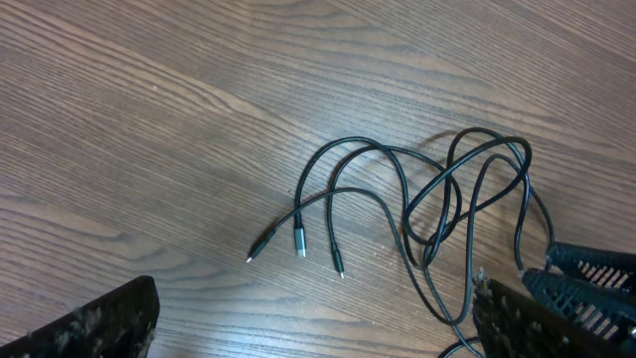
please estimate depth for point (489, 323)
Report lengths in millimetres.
88 mm
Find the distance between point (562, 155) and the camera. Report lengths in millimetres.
359 mm
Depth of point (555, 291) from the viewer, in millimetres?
232 mm
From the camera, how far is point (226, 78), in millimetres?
312 mm
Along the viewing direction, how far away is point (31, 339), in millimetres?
59 mm
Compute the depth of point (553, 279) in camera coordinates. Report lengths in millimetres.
233 mm
